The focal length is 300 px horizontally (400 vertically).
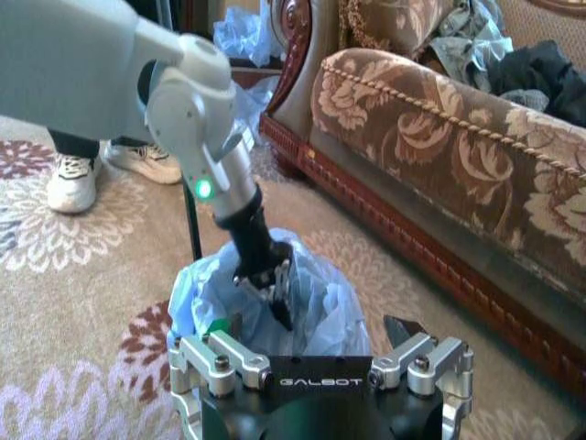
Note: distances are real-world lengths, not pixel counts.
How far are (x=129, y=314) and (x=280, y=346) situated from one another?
0.412m

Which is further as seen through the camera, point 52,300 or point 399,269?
point 399,269

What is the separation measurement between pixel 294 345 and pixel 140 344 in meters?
0.371

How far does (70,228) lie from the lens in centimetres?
80.2

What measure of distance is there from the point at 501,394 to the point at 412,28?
2.868 ft

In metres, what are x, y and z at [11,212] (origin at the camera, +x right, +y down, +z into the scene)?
(-0.766, -0.027, 0.796)

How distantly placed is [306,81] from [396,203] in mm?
468

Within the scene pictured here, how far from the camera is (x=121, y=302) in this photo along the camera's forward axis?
0.689 meters

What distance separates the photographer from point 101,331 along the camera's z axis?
0.628 metres

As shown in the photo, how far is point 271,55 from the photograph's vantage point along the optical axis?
170.9cm

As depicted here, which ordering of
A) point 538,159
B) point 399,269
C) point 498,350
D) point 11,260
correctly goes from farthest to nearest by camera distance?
point 399,269
point 498,350
point 11,260
point 538,159

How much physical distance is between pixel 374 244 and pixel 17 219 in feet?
3.489

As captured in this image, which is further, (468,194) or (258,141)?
(258,141)

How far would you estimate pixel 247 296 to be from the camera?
44.0 centimetres

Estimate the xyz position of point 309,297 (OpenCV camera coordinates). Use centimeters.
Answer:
(2.1, 8.6, 47.9)

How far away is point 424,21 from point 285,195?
0.709 m

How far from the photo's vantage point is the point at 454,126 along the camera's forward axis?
0.715 m

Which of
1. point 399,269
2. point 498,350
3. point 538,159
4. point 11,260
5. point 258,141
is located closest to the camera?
point 538,159

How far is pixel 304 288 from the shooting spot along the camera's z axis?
48.1cm

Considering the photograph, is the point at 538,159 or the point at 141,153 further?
the point at 141,153

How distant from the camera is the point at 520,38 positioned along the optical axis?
128.4 cm

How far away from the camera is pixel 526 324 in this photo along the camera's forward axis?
0.729 meters

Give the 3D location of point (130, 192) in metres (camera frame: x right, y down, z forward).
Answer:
(-0.545, -0.081, 0.976)
